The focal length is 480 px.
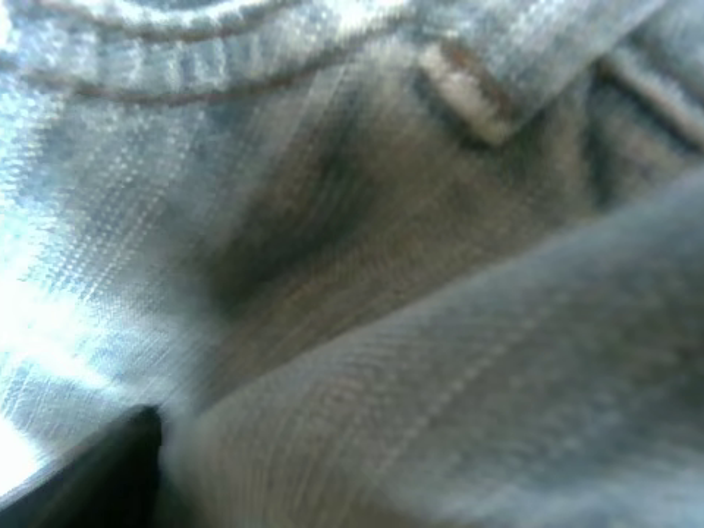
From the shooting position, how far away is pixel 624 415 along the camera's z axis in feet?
0.314

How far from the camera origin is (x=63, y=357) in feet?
0.342

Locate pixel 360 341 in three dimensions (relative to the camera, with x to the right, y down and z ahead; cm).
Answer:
(0.1, 1.7, 10.3)

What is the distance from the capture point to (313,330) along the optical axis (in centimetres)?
10.6

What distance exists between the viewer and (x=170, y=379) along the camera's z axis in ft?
0.340

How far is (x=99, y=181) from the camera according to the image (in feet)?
0.326

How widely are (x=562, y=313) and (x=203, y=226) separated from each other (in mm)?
77

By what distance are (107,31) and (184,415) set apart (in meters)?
0.082

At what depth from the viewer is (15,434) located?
10.8 centimetres

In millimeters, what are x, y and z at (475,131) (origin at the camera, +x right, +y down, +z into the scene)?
(25, -28, 101)

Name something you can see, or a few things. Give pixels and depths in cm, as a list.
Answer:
- denim (427, 295): 10.6 cm

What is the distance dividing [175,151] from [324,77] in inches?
1.39

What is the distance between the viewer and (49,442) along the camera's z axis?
0.351ft

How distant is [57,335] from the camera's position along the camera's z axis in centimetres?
10.4

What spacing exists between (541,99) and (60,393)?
0.408 feet
